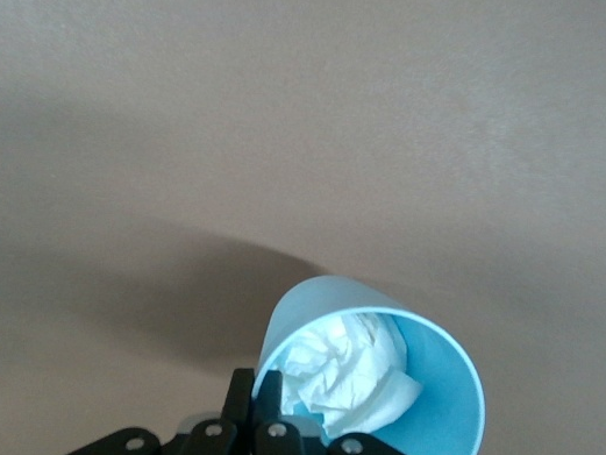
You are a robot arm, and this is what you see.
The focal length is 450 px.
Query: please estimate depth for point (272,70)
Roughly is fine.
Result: About 8 inches from the camera.
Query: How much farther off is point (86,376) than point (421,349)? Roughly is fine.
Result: Close to 2 inches.
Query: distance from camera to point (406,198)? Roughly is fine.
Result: Roughly 9 inches from the viewpoint.
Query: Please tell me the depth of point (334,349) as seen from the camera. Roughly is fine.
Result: Point (334,349) sits about 8 inches away.
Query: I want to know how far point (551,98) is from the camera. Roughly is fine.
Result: Roughly 9 inches.
